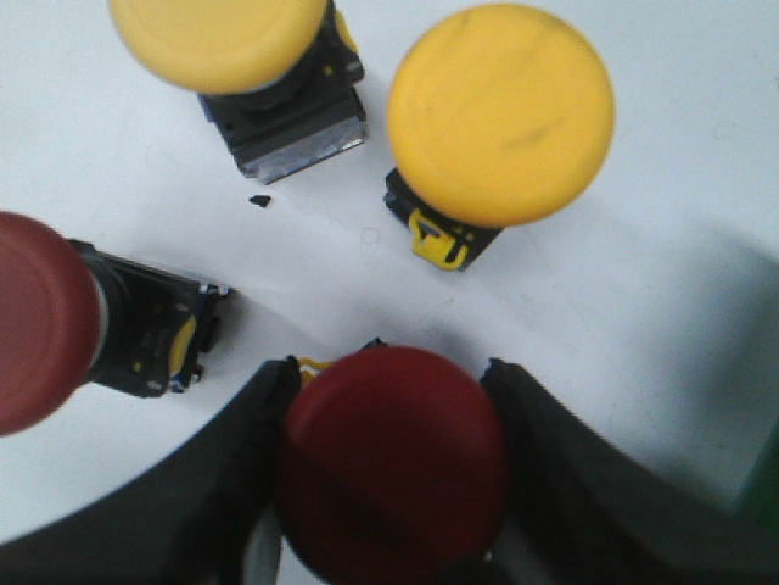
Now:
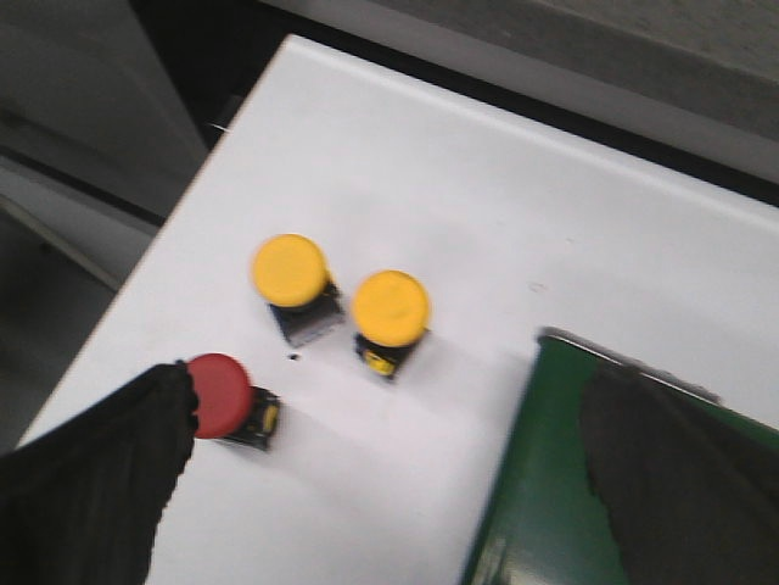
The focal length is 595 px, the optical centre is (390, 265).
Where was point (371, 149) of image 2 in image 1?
out of view
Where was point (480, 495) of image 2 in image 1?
hidden
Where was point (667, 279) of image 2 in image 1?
out of view
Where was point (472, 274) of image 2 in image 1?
[652, 50]
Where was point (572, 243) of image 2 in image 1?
out of view
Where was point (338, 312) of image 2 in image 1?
[360, 115]
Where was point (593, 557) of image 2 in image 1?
out of view
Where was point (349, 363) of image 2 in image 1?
[375, 222]
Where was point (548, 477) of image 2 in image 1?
out of view
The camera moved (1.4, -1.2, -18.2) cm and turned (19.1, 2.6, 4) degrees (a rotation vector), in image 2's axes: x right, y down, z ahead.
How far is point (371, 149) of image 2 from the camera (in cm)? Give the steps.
Match in image 1: out of view, so can't triangulate
Estimated depth ≈ 41.2 cm
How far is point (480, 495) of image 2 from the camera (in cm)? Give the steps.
Match in image 1: hidden, so can't triangulate
Estimated depth ≈ 31.7 cm
